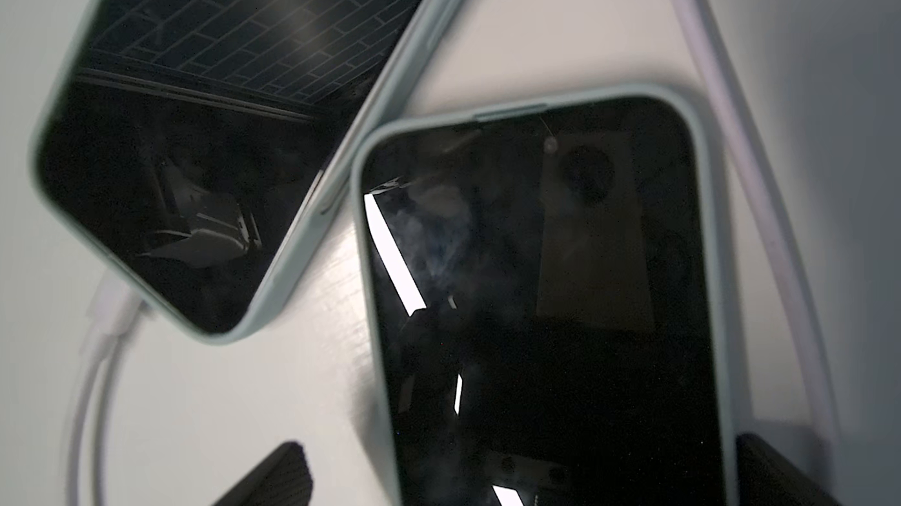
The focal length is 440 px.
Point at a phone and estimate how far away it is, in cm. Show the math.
Pixel: (533, 213)
Opposite edges: (377, 367), (723, 325)
Size in the image = sqrt((723 - 377)^2 + (367 - 325)^2) = 349 px
True size: about 7.5 cm
Depth = focal length * true size / size in the image = 440 * 7.5 / 349 = 9.5 cm
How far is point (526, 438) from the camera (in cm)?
9.4
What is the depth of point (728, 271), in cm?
9.3
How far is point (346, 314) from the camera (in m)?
0.108
